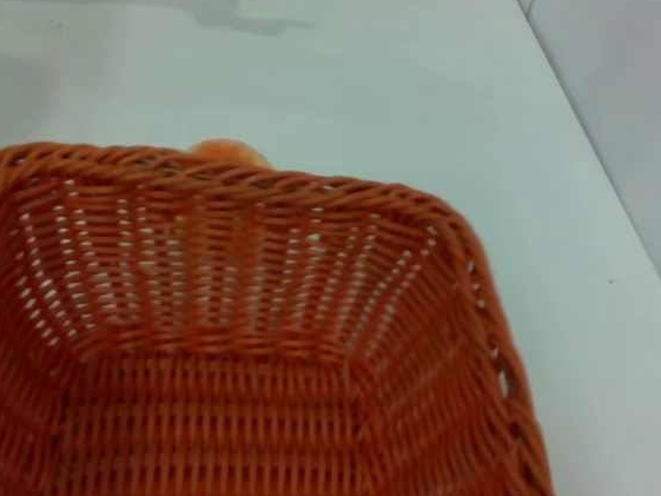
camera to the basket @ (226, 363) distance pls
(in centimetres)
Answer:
33 cm, roughly.
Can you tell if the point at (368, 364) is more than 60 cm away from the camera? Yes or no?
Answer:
no
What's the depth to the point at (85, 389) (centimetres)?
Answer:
About 31 cm from the camera.
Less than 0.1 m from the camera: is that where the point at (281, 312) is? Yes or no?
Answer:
no
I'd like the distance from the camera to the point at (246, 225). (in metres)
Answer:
0.29 m from the camera.
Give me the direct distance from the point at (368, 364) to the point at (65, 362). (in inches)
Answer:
I get 5 in.
